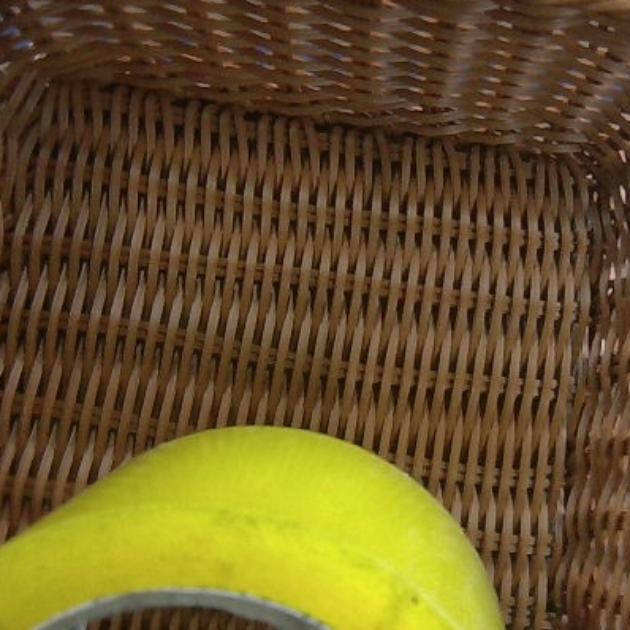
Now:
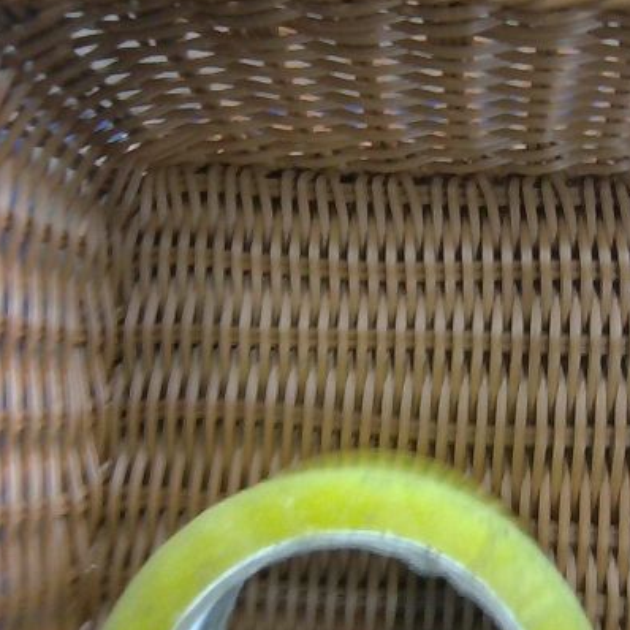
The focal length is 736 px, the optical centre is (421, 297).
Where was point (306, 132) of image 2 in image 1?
[215, 65]
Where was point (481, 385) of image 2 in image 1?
[358, 325]
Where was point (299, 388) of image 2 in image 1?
[184, 312]
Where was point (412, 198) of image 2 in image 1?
[311, 143]
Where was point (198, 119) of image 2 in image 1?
[108, 38]
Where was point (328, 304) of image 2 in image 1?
[220, 235]
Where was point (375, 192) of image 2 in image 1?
[277, 133]
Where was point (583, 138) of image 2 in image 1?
[475, 108]
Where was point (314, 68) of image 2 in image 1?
[229, 6]
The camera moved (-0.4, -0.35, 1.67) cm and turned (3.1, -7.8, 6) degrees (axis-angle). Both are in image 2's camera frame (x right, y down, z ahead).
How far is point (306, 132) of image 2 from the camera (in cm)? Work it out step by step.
Same point in image 1: (215, 65)
Lens distortion: small
Without the rotation = (215, 65) rotated by (-3.1, 7.8, -6) degrees = (302, 131)
Disparity in x = 302 - 306 = -4 px, too small to triangulate
Estimated depth ≈ 20.7 cm
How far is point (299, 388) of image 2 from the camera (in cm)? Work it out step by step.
Same point in image 1: (184, 312)
Lens distortion: small
Without the rotation = (184, 312) rotated by (-3.1, 7.8, -6) degrees = (295, 370)
Disparity in y = 370 - 388 = -18 px
Pixels from centre = 370 - 297 = 73 px
Depth = (focal length * move down - pixels from centre * move ahead) / disparity = (736 * (-0.35) - 73 * 1.67) / (-18) = (-257.6 - 121.91) / (-18) = -379.51 / (-18) = 21.1 cm
